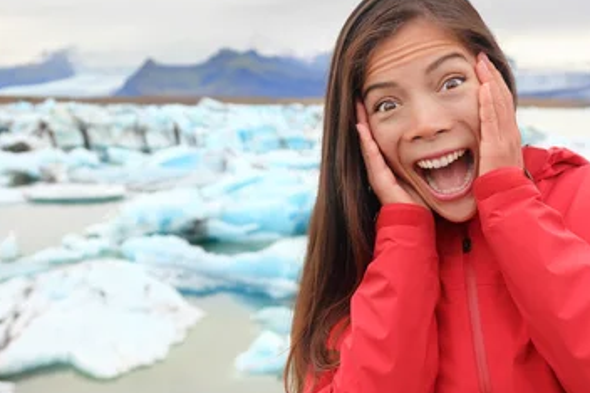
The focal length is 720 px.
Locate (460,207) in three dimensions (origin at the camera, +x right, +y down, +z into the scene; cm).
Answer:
(26, 2, 116)

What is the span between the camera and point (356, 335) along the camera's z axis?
1.14m

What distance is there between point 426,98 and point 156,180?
62.9 feet

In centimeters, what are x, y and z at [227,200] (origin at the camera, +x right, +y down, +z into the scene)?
(-123, 7, 1297)

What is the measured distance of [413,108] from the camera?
1.17 meters

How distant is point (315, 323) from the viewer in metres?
1.39

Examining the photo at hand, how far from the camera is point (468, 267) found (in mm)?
1177

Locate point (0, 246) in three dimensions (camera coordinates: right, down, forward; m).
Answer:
(-4.46, 0.75, 10.78)

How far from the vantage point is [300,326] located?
4.63ft

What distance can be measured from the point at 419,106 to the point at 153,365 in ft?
19.9

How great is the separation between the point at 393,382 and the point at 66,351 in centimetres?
617

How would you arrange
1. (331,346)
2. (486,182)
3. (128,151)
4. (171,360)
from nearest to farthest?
(486,182), (331,346), (171,360), (128,151)

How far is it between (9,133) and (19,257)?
45.3 feet

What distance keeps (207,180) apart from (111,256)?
829 cm

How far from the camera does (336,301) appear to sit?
1.39 m

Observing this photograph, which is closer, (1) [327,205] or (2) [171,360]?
(1) [327,205]

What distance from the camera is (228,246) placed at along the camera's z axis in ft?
39.8

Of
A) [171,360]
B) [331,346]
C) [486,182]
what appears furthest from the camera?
[171,360]

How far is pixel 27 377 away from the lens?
649 cm

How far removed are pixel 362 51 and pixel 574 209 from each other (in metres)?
0.42

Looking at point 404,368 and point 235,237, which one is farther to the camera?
point 235,237

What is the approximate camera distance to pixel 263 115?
29.3 metres

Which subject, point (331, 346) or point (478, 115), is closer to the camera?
point (478, 115)
